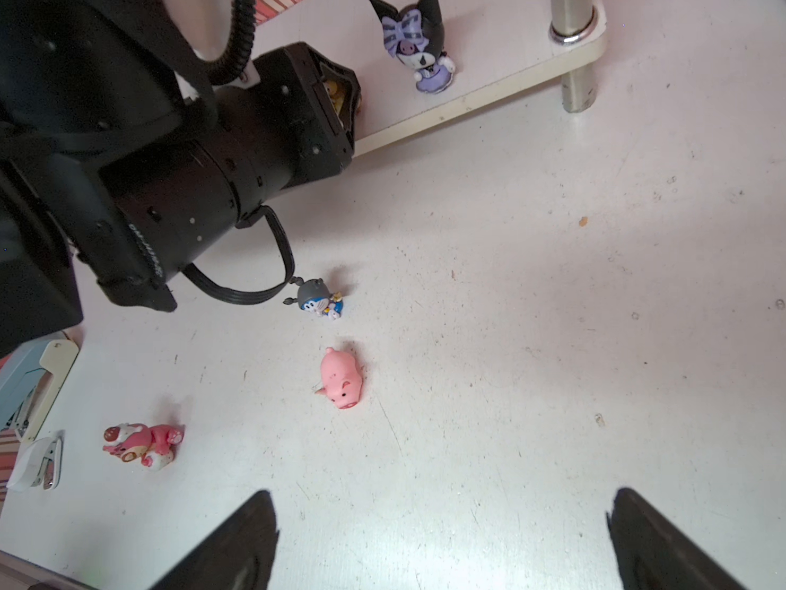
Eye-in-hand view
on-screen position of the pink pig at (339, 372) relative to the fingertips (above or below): Above.
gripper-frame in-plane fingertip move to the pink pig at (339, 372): Left by 3.5 inches, then down by 3.8 inches.
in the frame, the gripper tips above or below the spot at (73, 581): Above.
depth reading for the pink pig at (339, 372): 12.1 inches.
